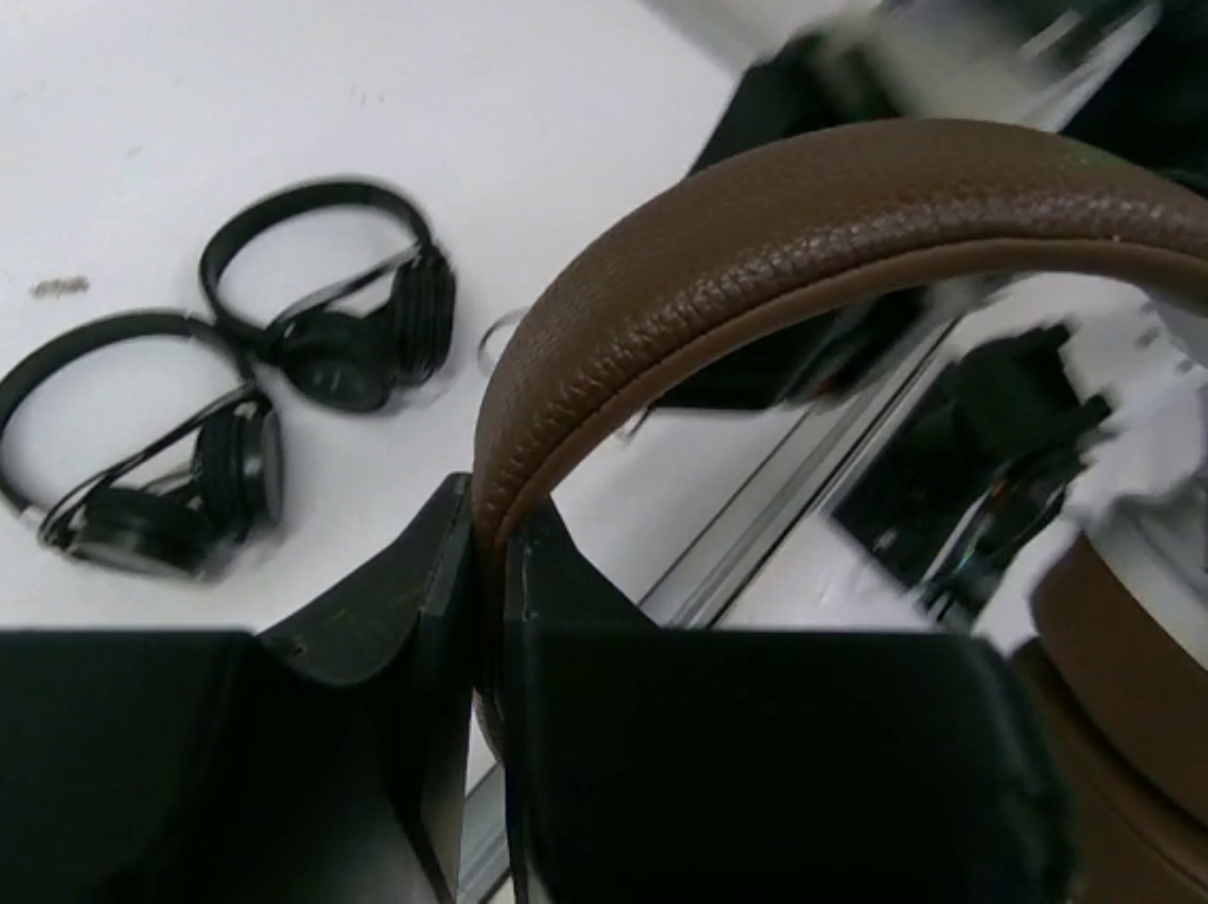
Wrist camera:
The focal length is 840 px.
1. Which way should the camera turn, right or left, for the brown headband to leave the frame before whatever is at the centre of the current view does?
left
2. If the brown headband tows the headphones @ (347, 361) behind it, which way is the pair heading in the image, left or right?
right
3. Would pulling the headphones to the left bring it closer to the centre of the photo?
no
